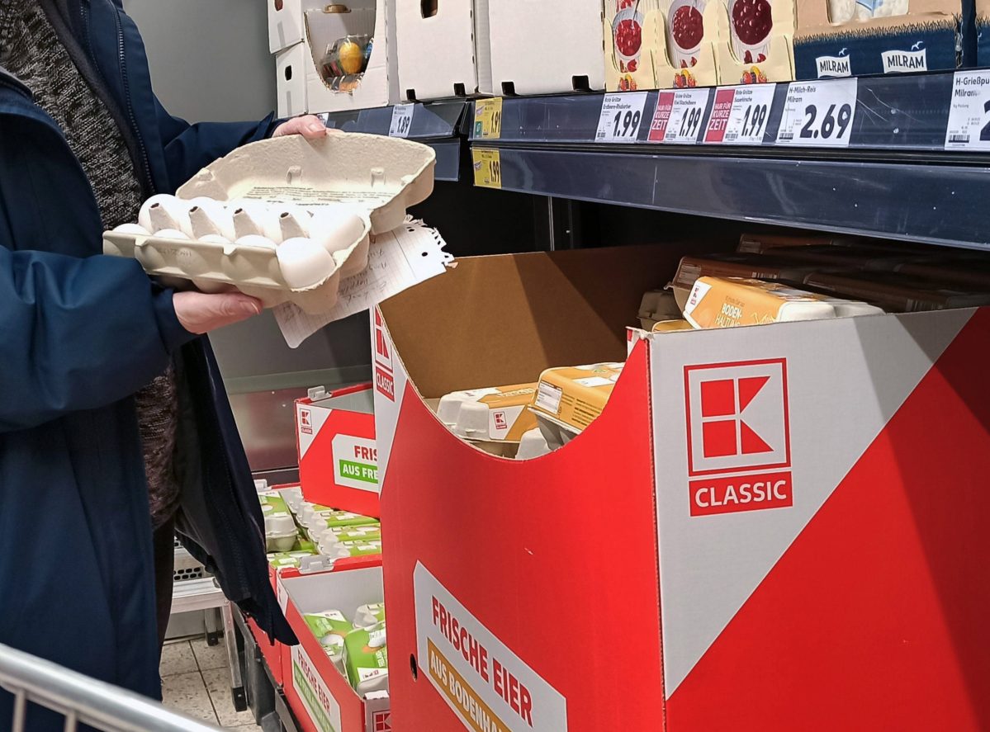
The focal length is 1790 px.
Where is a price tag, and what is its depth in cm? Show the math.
Position in the image: (819, 114)
Edges: (777, 135), (855, 93)
Apparent size = √((855 - 777)² + (135 - 93)²) = 89 px
Actual size ≈ 6.2 cm
Depth = focal length · actual size / apparent size = 1790 · 6.2 / 89 = 124.7 cm
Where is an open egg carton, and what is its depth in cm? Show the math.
Position in the image: (281, 215)
Edges: (106, 252), (433, 174)
Apparent size = √((433 - 106)² + (252 - 174)²) = 336 px
Actual size ≈ 26.8 cm
Depth = focal length · actual size / apparent size = 1790 · 26.8 / 336 = 142.8 cm
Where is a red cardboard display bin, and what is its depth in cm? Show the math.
Position in the image: (338, 449)
Edges: (331, 393), (347, 509)
Apparent size = √((347 - 331)² + (509 - 393)²) = 117 px
Actual size ≈ 18.7 cm
Depth = focal length · actual size / apparent size = 1790 · 18.7 / 117 = 286.1 cm
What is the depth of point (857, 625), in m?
1.246
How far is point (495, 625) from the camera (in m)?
1.495
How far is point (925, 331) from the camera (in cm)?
123.7
